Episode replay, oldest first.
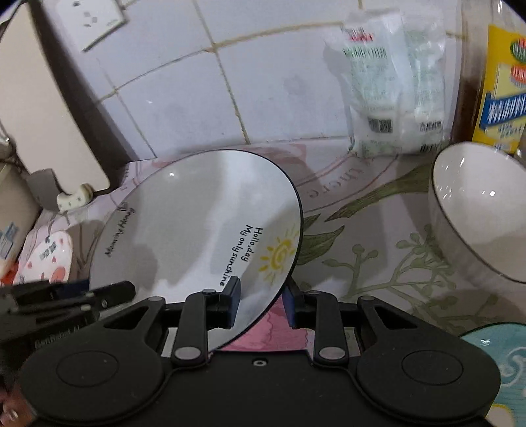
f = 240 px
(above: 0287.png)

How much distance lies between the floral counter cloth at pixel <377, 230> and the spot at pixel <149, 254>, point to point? 19.5 centimetres.
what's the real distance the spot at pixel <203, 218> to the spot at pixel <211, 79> 15.7 centimetres.
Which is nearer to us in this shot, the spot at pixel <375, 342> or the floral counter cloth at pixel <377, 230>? The spot at pixel <375, 342>.
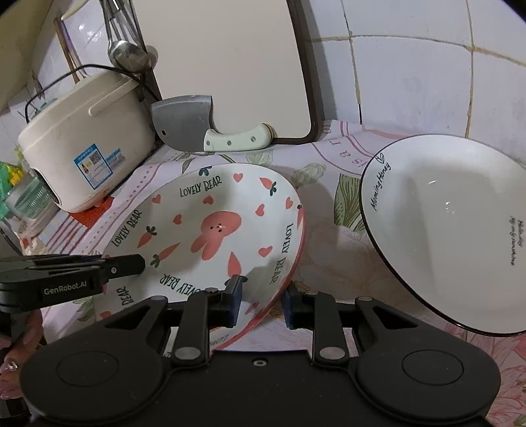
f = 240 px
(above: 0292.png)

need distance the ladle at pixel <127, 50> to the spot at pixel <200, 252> 36.1 centimetres.
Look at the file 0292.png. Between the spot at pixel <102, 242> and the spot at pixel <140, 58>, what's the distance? 30.4 centimetres.
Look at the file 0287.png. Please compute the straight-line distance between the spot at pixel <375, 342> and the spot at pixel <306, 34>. 24.3 centimetres.
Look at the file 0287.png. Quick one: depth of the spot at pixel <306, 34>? 17.3 centimetres.
